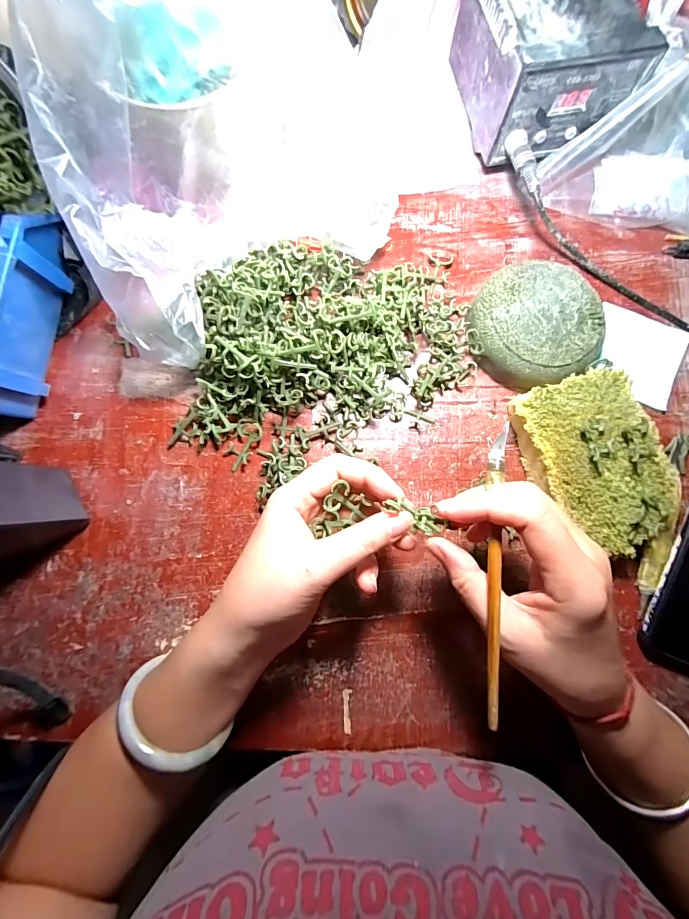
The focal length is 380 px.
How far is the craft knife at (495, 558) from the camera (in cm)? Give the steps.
Edges: (503, 427), (491, 730)
True size parallel to the image plane ≈ 16.6 cm
Size in pixels = √((503 − 491)² + (730 − 427)²) = 303 px
Depth = focal length × true size ÷ size in pixels = 380 × 16.6 ÷ 303 = 20.8 cm
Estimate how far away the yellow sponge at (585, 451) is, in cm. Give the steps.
Edges: (549, 384), (634, 558)
True size parallel to the image plane ≈ 14.8 cm
Size in pixels = √((634 − 549)² + (558 − 384)²) = 194 px
Depth = focal length × true size ÷ size in pixels = 380 × 14.8 ÷ 194 = 29.0 cm
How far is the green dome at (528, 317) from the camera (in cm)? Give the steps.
Edges: (468, 323), (605, 323)
True size parallel to the image plane ≈ 11.4 cm
Size in pixels = 605 − 468 = 137 px
Depth = focal length × true size ÷ size in pixels = 380 × 11.4 ÷ 137 = 31.6 cm
